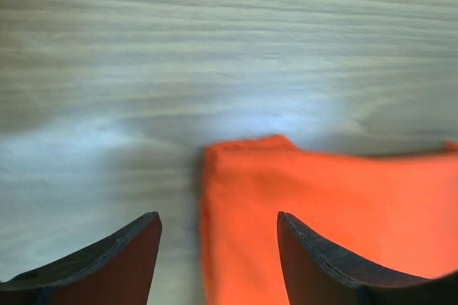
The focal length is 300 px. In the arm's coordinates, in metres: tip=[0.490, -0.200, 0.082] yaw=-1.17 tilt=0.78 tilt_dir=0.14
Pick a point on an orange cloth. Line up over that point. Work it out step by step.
Orange cloth: pixel (400, 211)
Where the gripper would land: (199, 196)
Error right in the picture ≈ 0.159 m
Error up in the picture ≈ -0.019 m
Picture right, in the arm's axes = (cos(yaw), sin(yaw)) = (cos(-1.17), sin(-1.17)) = (0.390, -0.921)
Picture up, in the arm's axes = (-sin(yaw), cos(yaw)) = (0.921, 0.390)
Move = error right × picture right + error up × picture up = 0.159 × (0.390, -0.921) + (-0.019) × (0.921, 0.390) = (0.045, -0.154) m
Goal = tip + move = (0.490, -0.200) + (0.045, -0.154) = (0.535, -0.354) m
Length of the move = √(0.045² + (-0.154)²) = 0.160 m
Lined up to begin with (within 0.02 m)? 0.160 ≥ 0.02, so no
